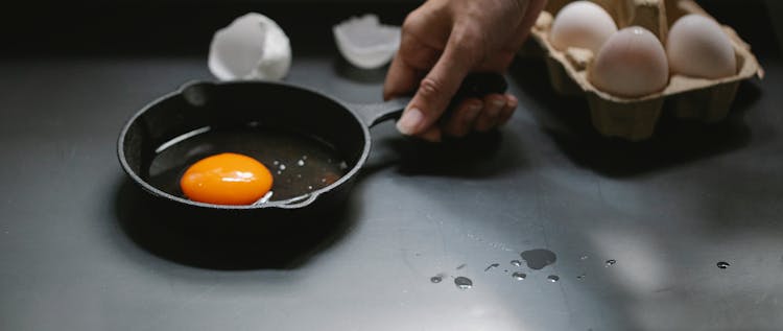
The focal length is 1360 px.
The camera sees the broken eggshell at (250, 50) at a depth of 92.3 centimetres.
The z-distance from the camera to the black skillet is 88.2 centimetres.
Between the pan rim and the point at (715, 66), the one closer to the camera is the pan rim.
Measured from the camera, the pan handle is 87.1 centimetres away.
